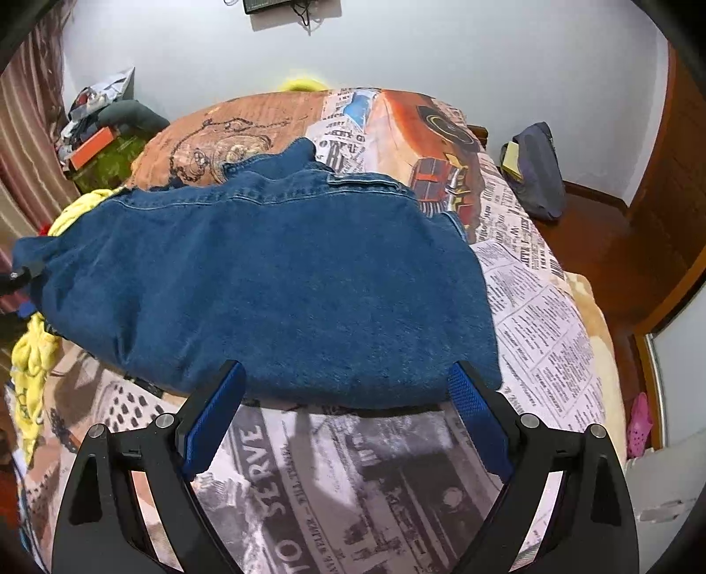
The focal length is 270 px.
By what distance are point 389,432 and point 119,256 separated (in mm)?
304

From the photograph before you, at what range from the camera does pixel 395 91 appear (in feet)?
1.687

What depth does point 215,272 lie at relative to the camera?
0.705 ft

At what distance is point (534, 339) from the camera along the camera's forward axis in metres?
0.175

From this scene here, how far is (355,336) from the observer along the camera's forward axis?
0.160m

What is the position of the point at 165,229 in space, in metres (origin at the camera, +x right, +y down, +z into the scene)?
(-0.187, -0.065, 0.236)

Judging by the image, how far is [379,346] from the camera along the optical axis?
0.155 metres

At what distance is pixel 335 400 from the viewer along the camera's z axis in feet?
0.507

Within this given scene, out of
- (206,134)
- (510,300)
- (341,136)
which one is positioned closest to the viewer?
(510,300)

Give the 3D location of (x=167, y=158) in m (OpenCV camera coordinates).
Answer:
(-0.364, -0.274, 0.422)

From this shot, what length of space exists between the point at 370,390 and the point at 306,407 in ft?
0.177

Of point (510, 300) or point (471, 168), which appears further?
point (471, 168)

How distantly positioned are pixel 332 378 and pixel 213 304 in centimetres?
11.1

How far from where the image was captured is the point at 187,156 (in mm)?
434

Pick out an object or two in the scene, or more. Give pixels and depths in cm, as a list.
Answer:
- newspaper-print bed cover [336, 477]: 14.0 cm
- dark bag [536, 172]: 94.0 cm

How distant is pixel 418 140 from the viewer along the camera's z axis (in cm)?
41.8

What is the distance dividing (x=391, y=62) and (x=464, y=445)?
1.352 meters

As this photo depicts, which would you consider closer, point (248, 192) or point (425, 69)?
point (248, 192)
